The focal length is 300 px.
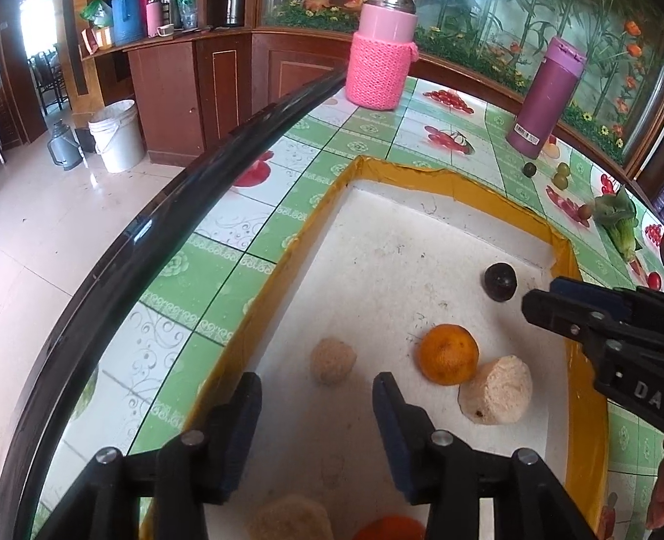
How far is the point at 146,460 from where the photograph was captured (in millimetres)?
61

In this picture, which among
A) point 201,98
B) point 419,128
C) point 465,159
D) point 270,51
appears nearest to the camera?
point 465,159

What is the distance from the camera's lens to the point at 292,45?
97.0cm

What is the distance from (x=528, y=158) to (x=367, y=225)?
1.234 ft

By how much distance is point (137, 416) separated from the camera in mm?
111

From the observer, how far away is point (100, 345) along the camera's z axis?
0.125 metres

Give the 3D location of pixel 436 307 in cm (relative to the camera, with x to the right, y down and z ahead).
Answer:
(6.4, 2.2, 17.6)

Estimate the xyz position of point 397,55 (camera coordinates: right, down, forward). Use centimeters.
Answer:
(8.1, -26.0, 28.8)

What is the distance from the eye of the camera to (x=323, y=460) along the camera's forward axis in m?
0.116

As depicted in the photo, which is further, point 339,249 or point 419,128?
point 419,128

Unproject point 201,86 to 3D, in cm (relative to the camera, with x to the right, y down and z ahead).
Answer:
(-54.9, -82.3, 105.3)

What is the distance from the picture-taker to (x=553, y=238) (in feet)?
0.619

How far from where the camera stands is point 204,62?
0.966 meters

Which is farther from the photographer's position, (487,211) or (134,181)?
(134,181)

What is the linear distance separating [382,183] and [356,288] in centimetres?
9.3

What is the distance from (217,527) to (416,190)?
0.241 m

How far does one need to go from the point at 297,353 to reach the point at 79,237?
151.3cm

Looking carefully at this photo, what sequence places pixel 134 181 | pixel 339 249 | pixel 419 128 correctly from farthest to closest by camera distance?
1. pixel 134 181
2. pixel 419 128
3. pixel 339 249

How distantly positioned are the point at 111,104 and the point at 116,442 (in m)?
2.013

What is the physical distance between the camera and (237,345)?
108 millimetres

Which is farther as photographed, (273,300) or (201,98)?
(201,98)

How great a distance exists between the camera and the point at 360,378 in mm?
142

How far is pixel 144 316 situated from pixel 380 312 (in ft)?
0.441
